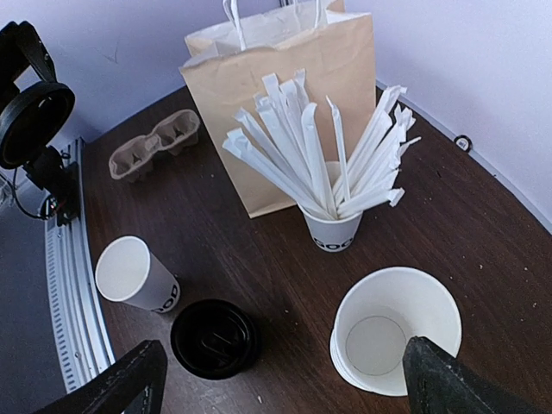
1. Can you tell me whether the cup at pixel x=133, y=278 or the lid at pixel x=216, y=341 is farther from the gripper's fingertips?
cup
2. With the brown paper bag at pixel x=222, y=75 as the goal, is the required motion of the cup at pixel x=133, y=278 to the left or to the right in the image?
right
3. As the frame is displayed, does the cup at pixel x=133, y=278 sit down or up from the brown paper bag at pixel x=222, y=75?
down
